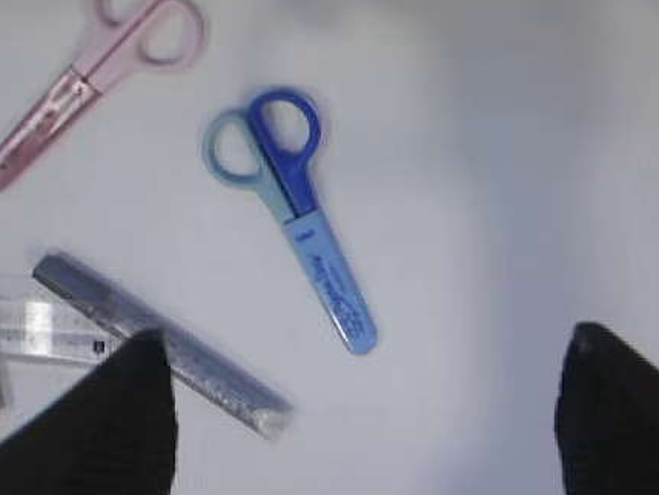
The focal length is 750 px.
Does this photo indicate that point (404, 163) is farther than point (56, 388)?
No

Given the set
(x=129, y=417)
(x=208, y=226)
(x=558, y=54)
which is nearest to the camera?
(x=129, y=417)

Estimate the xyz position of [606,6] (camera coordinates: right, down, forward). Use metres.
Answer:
(0.114, -0.099, 0.302)

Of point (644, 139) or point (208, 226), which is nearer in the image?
point (644, 139)

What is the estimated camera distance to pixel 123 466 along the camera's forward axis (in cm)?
10.1

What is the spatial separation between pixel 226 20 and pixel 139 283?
12.3 cm

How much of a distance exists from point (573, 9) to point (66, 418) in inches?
10.82

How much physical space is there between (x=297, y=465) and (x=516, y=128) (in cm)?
18.1

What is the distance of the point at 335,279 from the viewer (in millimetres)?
329

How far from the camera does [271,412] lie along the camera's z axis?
0.34 metres

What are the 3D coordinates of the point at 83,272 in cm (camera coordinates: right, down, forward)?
(-11.0, 1.1, 34.7)

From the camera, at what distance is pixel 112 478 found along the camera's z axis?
9.7 cm

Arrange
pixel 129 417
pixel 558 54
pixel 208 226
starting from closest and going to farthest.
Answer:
pixel 129 417 < pixel 558 54 < pixel 208 226

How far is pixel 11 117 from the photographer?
1.112 ft

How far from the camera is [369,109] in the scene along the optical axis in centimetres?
32.0

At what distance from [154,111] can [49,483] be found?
26.8 cm

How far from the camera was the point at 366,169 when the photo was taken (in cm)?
32.5

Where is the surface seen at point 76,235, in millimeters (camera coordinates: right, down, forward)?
(-113, -6, 346)

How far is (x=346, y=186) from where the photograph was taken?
0.33 meters

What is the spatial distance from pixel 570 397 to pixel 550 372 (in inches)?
9.00

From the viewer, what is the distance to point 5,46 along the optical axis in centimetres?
33.4

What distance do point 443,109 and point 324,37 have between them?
59 millimetres

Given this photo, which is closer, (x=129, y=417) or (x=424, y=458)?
(x=129, y=417)
